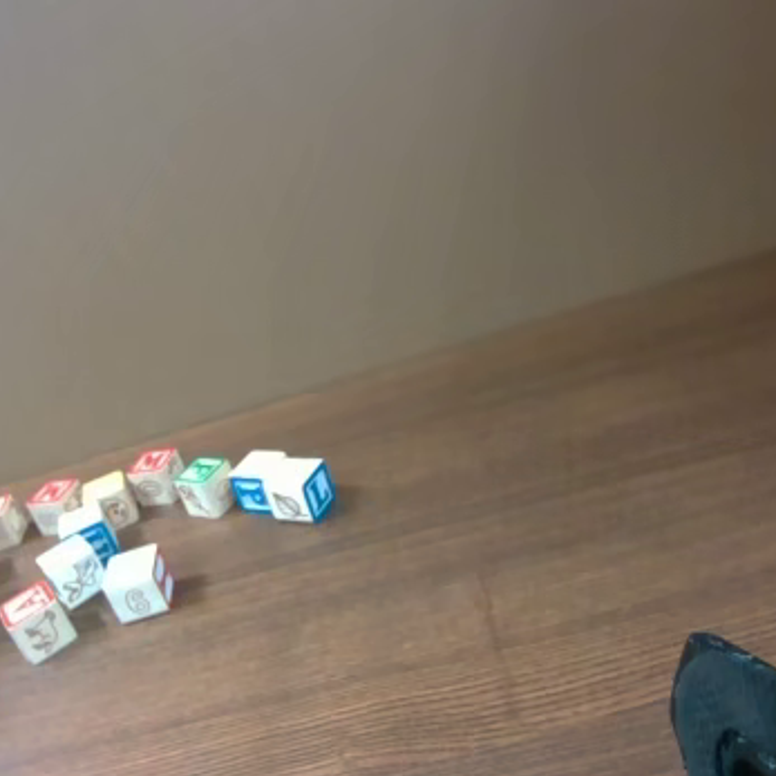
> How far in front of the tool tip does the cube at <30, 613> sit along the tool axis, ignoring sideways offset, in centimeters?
The cube at <30, 613>: 24.7 centimeters.
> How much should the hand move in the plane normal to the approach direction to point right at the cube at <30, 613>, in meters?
It's 0.167 meters left and 0.207 meters down in the gripper's frame.
